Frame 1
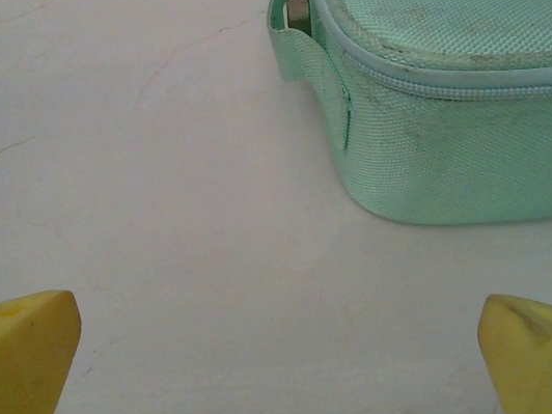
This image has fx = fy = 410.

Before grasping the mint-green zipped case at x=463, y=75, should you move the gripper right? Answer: yes
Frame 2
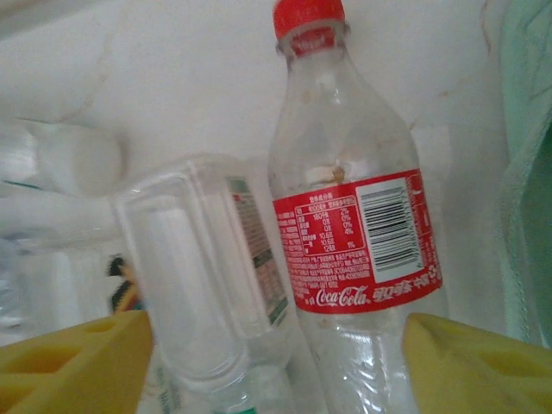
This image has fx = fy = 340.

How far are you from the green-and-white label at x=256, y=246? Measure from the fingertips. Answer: 66 mm
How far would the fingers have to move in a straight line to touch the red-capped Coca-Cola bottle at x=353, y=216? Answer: 45 mm
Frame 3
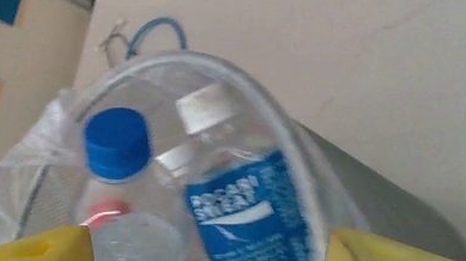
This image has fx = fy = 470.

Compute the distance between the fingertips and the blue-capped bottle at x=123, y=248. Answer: 145 mm
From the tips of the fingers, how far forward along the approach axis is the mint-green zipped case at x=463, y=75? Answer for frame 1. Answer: 45 mm
